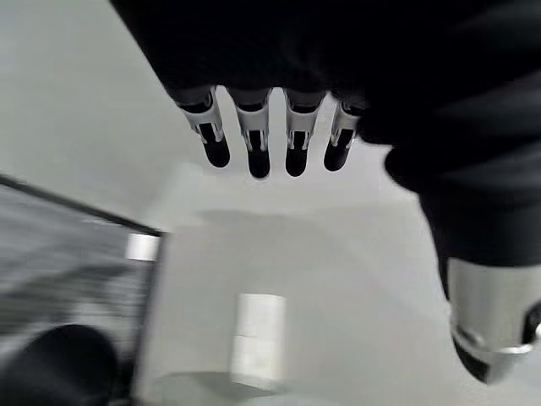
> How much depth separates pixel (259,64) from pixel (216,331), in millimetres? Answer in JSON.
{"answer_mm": 499}
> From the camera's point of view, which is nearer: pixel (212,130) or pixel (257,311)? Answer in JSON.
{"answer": "pixel (212,130)"}
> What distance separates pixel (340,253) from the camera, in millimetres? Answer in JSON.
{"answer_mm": 519}
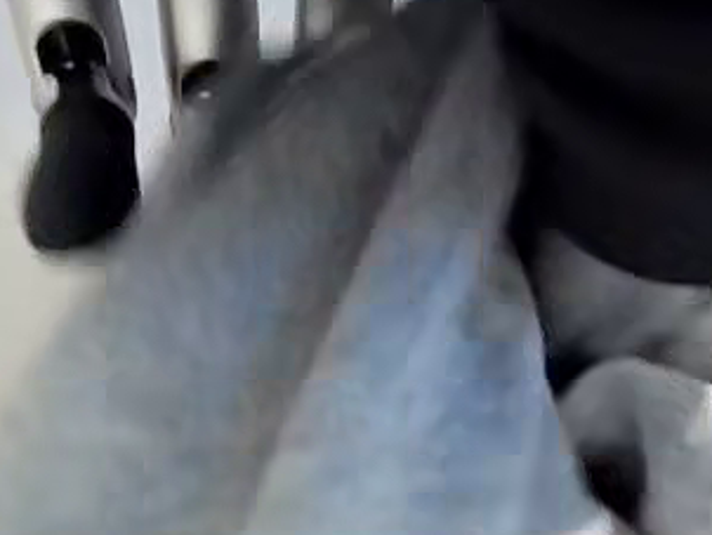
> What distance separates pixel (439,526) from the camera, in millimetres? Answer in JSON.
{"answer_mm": 93}
